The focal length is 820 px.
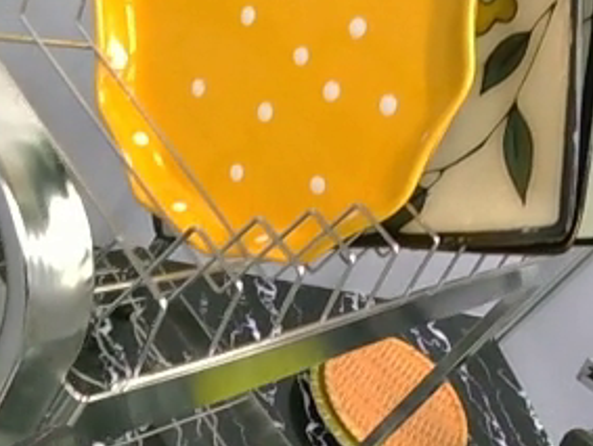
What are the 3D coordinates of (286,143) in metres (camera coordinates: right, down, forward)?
(-0.004, -0.033, 0.358)

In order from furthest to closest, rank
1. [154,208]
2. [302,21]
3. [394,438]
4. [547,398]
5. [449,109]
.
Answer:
[547,398] > [394,438] > [154,208] > [302,21] > [449,109]

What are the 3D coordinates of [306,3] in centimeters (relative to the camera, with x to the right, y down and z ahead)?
(0.5, -8.9, 35.2)

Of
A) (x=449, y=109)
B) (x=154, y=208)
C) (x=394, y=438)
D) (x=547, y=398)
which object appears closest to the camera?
(x=449, y=109)

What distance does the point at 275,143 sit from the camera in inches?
14.23

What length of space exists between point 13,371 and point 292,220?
17.9 centimetres

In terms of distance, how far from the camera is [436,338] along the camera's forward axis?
1041 mm

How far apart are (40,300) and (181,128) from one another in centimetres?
21.2

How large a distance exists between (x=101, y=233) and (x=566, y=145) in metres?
0.580

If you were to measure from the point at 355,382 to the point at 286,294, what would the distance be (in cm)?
14.6

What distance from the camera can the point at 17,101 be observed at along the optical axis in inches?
7.96

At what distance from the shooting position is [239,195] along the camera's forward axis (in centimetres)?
37.2

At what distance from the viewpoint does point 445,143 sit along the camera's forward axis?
1.155 ft

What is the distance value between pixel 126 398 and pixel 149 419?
2.1 cm

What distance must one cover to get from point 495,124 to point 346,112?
0.200 feet

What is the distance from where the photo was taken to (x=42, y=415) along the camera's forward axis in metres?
0.213

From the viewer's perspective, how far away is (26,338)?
0.189 m

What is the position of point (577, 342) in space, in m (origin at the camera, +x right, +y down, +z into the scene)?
(0.368, 0.156, 1.044)

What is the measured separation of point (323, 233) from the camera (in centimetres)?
32.4

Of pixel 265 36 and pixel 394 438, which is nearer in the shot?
pixel 265 36

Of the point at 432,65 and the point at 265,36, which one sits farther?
the point at 265,36

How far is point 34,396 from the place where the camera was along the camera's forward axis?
204 mm

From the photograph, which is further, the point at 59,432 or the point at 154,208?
the point at 154,208
